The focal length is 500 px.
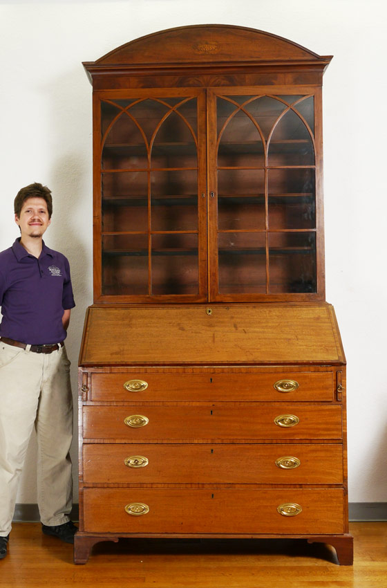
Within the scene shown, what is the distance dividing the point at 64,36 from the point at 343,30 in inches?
61.8

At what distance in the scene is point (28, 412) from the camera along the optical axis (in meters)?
2.37

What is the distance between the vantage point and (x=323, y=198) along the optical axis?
2.60 meters

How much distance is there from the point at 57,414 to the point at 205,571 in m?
0.99

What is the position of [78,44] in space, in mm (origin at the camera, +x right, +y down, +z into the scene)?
(-653, -1414, 2826)

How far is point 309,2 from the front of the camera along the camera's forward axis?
2.78 m

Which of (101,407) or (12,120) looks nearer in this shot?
(101,407)

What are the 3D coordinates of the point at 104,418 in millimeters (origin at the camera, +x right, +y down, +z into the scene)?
(-401, 559, 2230)

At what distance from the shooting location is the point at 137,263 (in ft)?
7.97

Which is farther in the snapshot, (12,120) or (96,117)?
(12,120)

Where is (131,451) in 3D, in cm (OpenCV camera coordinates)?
(-28, 70, 222)

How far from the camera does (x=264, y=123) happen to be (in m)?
2.39

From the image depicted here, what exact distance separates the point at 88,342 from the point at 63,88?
4.94 ft

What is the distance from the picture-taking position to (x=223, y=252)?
7.89 ft

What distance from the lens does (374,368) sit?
110 inches

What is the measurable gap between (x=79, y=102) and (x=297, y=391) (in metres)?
1.98

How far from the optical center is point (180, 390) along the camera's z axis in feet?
7.28

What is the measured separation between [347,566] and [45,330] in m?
1.75

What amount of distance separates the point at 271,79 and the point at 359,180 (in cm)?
79

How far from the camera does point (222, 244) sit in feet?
7.88
